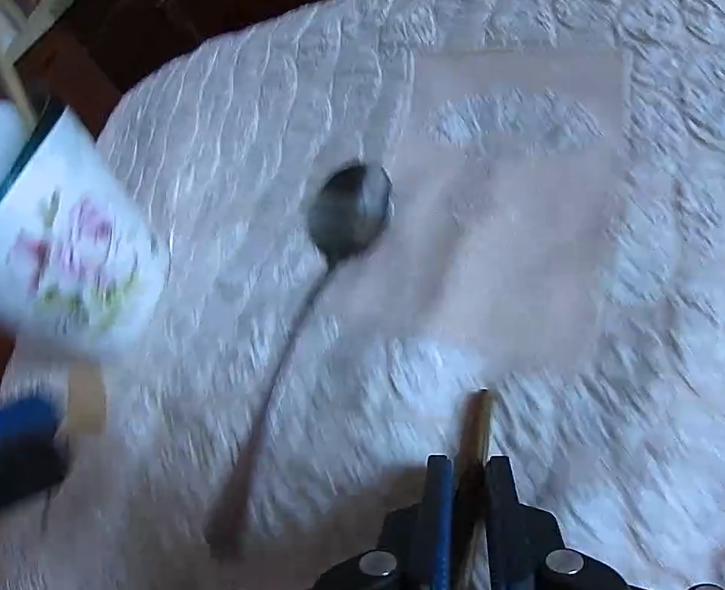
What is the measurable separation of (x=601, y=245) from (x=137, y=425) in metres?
0.21

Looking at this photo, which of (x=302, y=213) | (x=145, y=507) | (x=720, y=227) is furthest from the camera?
(x=302, y=213)

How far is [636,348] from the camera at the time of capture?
4.59 inches

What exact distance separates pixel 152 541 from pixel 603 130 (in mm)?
242

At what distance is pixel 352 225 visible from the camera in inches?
7.04

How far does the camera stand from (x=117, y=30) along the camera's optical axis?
0.86m

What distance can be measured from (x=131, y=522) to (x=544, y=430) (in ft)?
0.57

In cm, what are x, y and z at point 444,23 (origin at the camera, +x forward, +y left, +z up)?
(19.5, -3.2, 13.1)

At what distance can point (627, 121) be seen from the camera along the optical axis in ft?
0.49

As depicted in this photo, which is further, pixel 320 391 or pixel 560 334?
pixel 320 391

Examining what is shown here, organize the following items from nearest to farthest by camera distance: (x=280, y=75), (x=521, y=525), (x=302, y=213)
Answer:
(x=521, y=525), (x=302, y=213), (x=280, y=75)

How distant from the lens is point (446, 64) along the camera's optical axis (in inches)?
7.69

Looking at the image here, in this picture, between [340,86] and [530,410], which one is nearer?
[530,410]

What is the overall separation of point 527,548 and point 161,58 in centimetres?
115.7

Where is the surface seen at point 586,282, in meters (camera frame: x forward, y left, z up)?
(0.134, -0.069, 0.005)

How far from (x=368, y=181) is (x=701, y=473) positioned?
153 millimetres

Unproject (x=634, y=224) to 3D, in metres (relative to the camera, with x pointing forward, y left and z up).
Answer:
(0.135, -0.088, 0.026)

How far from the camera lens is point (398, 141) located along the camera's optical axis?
204mm

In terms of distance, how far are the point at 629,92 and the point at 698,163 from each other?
4.0cm

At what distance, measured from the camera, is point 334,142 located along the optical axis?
0.23 meters

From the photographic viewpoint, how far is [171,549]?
0.509 feet

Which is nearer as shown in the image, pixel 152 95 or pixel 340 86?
pixel 340 86

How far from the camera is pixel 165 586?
0.484 ft
